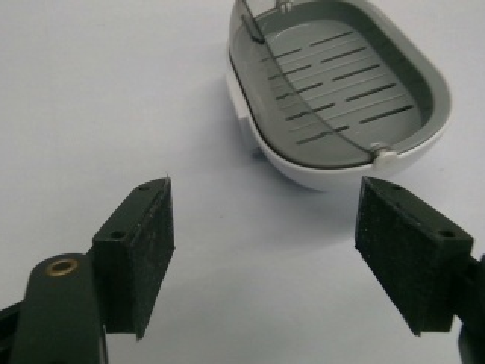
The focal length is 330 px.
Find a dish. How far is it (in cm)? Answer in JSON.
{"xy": [340, 91], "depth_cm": 16.9}
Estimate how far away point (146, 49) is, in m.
0.241
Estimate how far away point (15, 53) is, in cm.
23.2
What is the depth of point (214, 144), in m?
0.192
